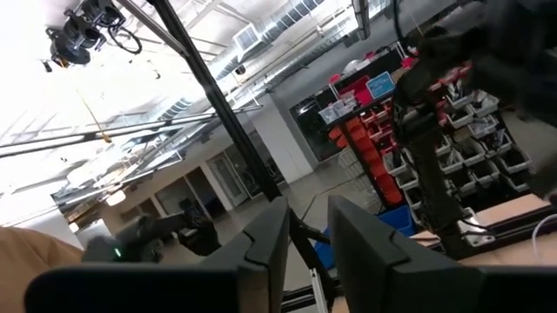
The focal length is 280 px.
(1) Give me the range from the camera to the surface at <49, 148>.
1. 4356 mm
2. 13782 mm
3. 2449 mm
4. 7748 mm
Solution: 3
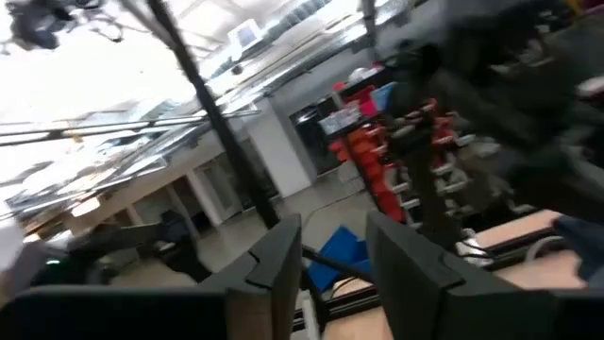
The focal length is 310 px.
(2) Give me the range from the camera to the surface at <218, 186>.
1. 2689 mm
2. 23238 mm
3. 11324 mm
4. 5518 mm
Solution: 4
